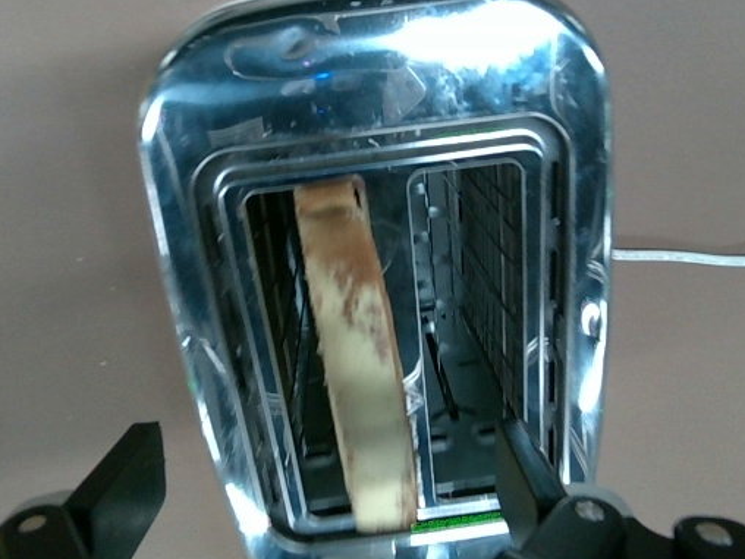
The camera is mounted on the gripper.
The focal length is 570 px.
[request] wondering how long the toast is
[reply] 0.104m
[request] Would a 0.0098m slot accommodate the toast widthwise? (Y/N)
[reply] N
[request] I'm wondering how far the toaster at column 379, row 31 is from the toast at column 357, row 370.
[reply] 0.094m
